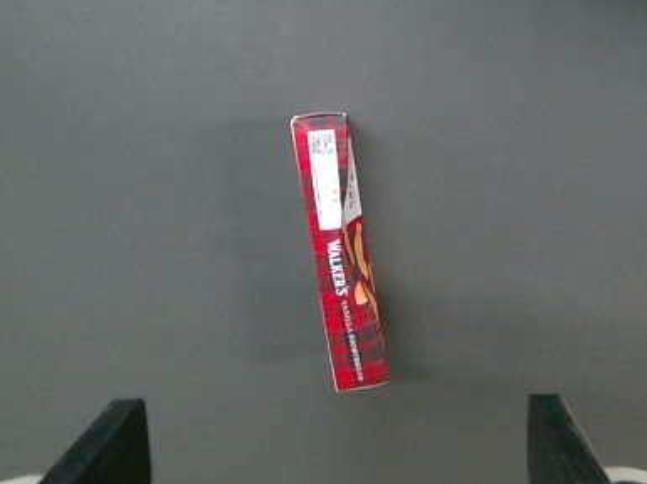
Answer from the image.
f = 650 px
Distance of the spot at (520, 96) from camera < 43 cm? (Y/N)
N.
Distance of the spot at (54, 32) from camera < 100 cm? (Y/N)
Y.
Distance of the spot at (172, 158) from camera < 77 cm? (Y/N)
Y.
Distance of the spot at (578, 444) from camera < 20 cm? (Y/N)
Y.
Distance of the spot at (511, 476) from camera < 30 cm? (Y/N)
N.
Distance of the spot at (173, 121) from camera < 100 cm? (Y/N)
Y.
